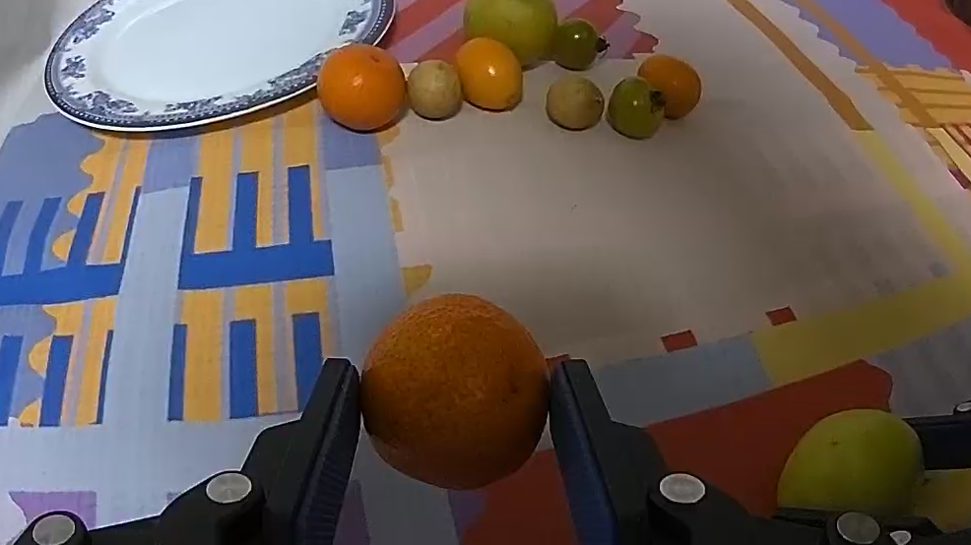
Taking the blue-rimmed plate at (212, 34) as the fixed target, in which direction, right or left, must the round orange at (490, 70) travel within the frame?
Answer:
Left.
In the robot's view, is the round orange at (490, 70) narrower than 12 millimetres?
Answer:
No.
